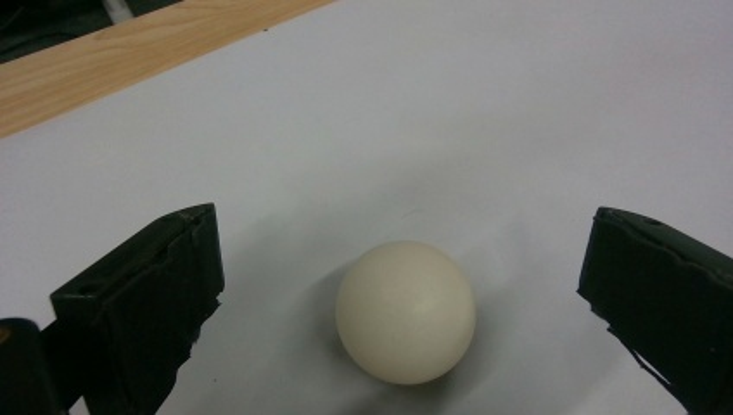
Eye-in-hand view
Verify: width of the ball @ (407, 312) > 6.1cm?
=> No.
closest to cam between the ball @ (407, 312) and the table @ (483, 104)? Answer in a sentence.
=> Of the table @ (483, 104) and the ball @ (407, 312), the one nearer the lens is the ball.
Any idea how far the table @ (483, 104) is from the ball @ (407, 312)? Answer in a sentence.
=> A string stretched from the table @ (483, 104) to the ball @ (407, 312) would measure 0.125m.
